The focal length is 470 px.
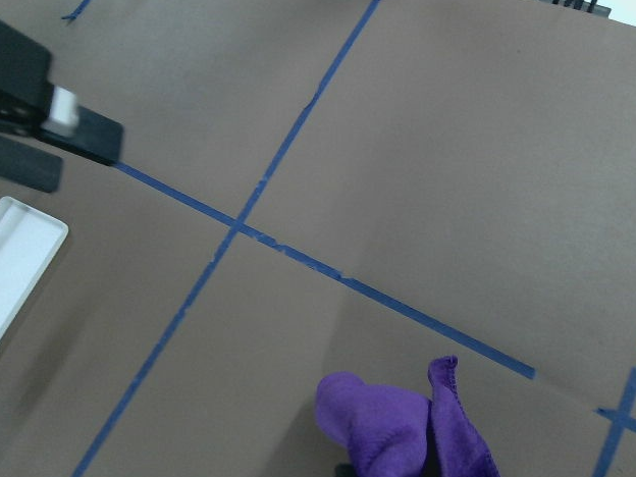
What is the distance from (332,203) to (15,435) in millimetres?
397

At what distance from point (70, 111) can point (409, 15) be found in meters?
0.458

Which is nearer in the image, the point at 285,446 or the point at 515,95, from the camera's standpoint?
the point at 285,446

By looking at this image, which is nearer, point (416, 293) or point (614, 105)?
point (416, 293)

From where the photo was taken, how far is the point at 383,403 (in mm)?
301

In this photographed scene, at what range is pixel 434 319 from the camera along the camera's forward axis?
1.448 feet

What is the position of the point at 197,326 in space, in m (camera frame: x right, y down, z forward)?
(-0.123, 0.090, 0.480)

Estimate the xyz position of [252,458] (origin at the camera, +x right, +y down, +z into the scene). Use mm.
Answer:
(-59, 198, 426)

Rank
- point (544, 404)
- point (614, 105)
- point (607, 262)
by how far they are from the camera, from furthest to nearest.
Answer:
point (614, 105)
point (607, 262)
point (544, 404)

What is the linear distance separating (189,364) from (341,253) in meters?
0.188

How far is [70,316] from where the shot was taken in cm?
50.9

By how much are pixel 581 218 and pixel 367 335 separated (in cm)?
23.5

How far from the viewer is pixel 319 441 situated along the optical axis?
1.380ft

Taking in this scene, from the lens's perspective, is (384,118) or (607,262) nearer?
(607,262)

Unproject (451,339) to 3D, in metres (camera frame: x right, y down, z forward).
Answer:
(0.122, 0.093, 0.432)

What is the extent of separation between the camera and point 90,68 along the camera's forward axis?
63.9 cm

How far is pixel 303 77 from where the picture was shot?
56.9cm

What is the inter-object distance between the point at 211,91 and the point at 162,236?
0.644ft

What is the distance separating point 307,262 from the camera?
484mm

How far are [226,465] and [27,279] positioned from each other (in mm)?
312

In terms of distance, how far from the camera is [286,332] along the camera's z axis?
46.2 cm

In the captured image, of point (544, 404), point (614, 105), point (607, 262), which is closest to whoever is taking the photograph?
point (544, 404)

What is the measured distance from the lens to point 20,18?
702mm
